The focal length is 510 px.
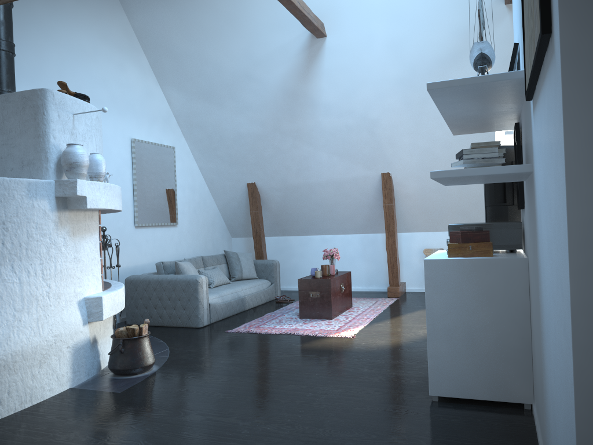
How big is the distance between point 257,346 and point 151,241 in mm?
2966

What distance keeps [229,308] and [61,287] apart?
9.51 feet

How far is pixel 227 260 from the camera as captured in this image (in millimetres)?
7861

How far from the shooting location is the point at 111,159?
6563 millimetres

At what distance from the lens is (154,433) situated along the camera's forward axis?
118 inches

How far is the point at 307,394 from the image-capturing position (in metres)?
3.56

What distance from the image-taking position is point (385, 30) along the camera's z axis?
6188mm

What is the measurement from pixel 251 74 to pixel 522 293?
506 centimetres

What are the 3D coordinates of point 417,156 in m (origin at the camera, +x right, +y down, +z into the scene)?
(1.70, -0.94, 7.25)

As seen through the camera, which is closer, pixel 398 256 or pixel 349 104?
pixel 349 104

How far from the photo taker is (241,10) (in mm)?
6477

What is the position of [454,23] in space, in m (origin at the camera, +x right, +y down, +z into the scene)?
(1.82, -2.30, 5.93)

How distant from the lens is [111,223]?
6.52m

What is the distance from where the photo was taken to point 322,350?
4.75 metres

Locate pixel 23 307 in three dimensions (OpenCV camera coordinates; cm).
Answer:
(-192, 60, 361)

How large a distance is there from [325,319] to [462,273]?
318 cm

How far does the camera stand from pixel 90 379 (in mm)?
4150

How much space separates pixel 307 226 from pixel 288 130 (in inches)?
75.2

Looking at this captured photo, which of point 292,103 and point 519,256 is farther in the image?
point 292,103

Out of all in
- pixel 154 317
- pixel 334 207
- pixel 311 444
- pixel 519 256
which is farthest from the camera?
pixel 334 207

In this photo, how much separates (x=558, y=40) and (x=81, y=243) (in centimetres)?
385

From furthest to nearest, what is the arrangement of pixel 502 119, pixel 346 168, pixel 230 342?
1. pixel 346 168
2. pixel 230 342
3. pixel 502 119

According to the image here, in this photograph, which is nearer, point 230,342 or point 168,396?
point 168,396
